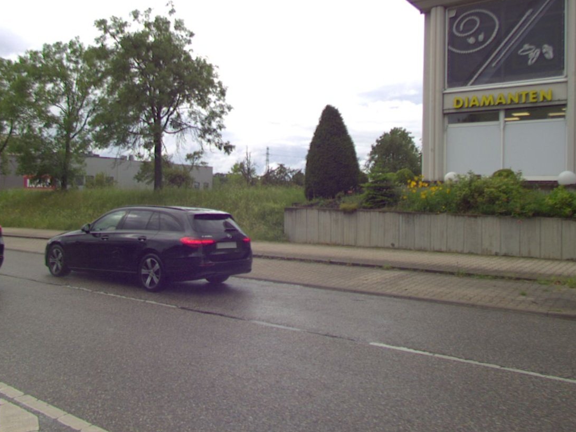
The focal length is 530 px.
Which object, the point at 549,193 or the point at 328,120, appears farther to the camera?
the point at 328,120

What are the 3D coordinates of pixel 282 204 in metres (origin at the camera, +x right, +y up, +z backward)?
(-0.26, 0.47, -22.08)

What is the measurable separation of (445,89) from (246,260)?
1668cm

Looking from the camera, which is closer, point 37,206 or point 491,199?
point 491,199

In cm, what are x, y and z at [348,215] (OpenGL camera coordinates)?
(197, 5, -1784)

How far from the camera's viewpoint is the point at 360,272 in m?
11.9

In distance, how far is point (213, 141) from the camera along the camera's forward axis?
26494 mm

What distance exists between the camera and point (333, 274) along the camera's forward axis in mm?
11764

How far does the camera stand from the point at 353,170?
20.2 metres

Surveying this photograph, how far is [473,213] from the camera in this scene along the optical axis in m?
16.3

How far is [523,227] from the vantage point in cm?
1508

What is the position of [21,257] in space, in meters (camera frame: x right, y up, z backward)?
(-3.78, -0.58, -7.23)

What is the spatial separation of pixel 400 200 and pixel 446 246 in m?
2.56

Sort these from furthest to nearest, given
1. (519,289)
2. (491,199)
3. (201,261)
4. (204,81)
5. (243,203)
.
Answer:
(204,81) > (243,203) > (491,199) > (519,289) > (201,261)

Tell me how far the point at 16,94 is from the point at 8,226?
28768mm

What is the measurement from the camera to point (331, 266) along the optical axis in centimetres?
1262

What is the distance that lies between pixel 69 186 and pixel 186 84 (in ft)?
45.1

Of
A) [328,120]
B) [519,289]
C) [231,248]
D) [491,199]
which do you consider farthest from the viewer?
[328,120]

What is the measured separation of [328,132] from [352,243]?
4.69m

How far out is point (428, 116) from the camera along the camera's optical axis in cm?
2233

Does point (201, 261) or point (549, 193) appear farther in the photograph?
point (549, 193)

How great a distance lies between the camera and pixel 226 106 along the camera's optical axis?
31.3 meters

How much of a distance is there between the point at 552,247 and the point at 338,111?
933cm
